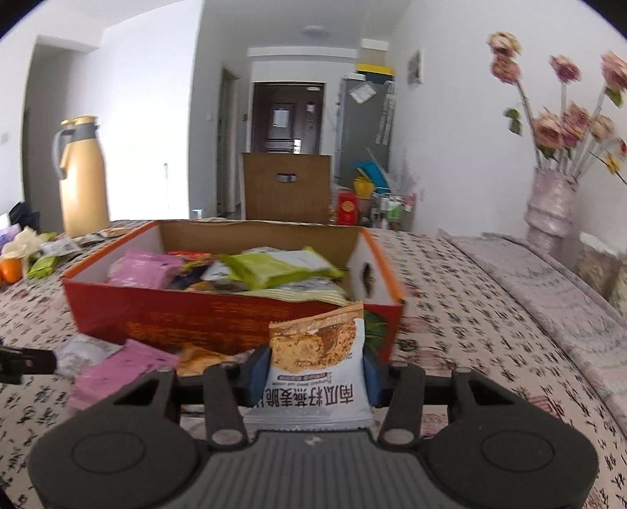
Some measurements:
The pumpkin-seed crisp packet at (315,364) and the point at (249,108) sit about 499 cm from each other.
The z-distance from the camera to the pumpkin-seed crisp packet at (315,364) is 13 cm.
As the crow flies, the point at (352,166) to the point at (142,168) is 222 cm.
